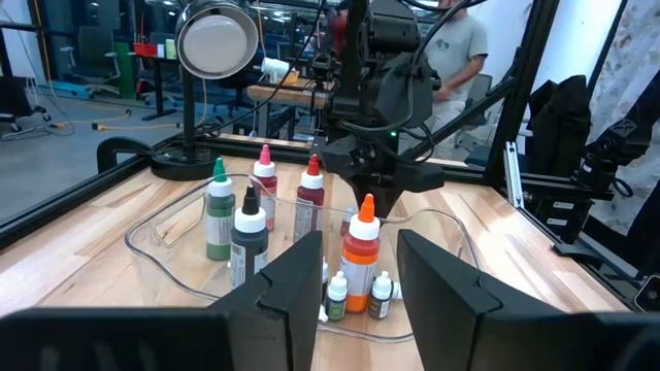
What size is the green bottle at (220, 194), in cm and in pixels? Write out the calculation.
Real span ≈ 12.0 cm
Edge pixels: (220, 158), (220, 260)
Apparent span = 260 − 158 = 102 px
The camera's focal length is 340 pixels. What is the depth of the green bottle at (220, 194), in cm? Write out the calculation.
Distance from the camera = focal length × real span / apparent span = 340 × 12.0 / 102 = 40.0 cm
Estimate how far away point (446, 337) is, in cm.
7.1
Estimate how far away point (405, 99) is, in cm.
35.0
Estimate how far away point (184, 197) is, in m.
0.534
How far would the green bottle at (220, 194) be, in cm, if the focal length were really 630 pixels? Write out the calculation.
Distance from the camera = focal length × real span / apparent span = 630 × 12.0 / 102 = 74.1 cm
